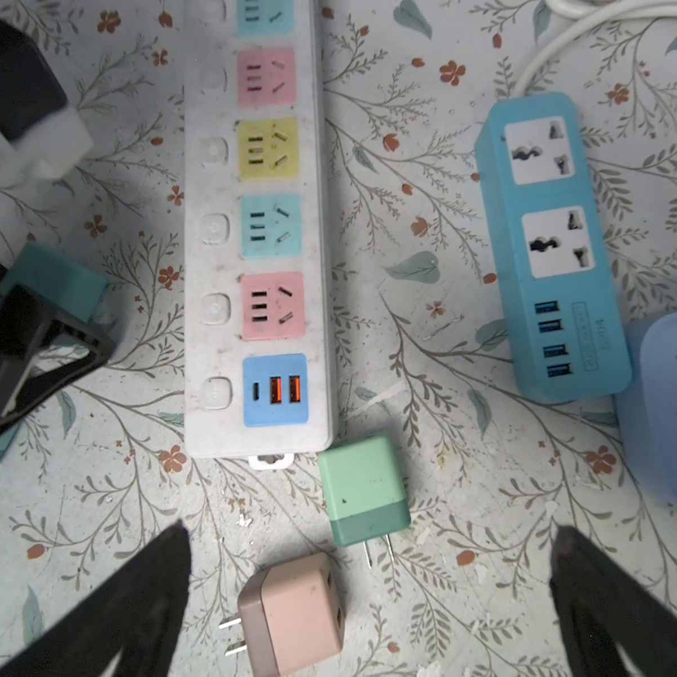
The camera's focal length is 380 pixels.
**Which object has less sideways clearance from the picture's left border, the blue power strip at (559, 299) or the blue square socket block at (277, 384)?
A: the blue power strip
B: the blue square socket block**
B: the blue square socket block

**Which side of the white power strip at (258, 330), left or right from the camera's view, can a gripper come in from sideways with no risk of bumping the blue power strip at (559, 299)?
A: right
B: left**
B: left

